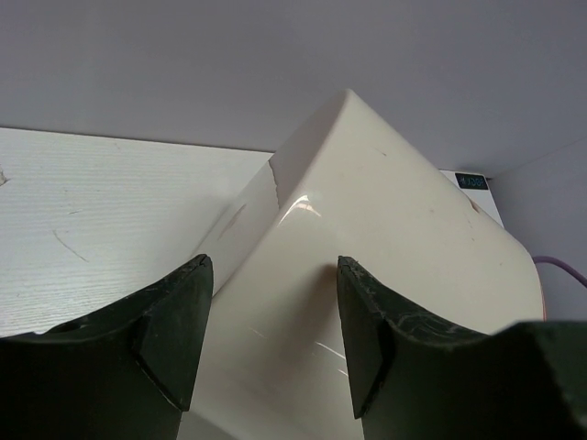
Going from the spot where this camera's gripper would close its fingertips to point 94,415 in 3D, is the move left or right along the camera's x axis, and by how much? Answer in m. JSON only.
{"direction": "left", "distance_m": 0.029}

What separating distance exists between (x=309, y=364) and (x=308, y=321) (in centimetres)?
1.9

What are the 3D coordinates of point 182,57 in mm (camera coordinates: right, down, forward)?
(-84, -136, 292)

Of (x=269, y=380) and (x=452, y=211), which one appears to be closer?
(x=269, y=380)

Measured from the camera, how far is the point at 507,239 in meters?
0.221

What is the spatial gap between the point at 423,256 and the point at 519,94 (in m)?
0.423

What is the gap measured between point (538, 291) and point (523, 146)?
55.1 cm

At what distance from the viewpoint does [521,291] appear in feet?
0.666

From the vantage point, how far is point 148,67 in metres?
0.294

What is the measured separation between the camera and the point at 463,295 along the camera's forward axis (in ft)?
0.579

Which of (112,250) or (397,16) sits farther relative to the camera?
(112,250)

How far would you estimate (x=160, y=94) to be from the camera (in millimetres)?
329

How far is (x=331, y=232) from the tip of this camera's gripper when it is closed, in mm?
27

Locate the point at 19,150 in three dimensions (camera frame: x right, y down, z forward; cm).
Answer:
(-24.2, -6.6, 32.3)

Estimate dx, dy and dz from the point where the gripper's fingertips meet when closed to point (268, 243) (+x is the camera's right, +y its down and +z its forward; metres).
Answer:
(-0.002, -0.009, -0.008)

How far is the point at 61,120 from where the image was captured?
33.2 cm

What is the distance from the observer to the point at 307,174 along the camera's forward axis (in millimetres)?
152

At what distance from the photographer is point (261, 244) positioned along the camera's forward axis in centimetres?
14.2

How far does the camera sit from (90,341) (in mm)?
60

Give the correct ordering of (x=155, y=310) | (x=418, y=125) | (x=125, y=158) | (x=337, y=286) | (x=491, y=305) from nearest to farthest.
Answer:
(x=155, y=310), (x=337, y=286), (x=491, y=305), (x=125, y=158), (x=418, y=125)

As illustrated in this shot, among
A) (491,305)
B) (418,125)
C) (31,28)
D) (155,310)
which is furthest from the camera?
(418,125)

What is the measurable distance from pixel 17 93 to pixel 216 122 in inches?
6.88

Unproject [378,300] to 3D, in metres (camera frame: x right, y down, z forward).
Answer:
(0.024, 0.020, 0.095)

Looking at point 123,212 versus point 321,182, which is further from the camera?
point 123,212

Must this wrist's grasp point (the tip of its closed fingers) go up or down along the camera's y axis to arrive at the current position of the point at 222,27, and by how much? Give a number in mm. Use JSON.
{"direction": "up", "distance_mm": 166}

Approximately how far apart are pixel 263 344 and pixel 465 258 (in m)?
0.114

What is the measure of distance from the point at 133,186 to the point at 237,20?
0.193 metres
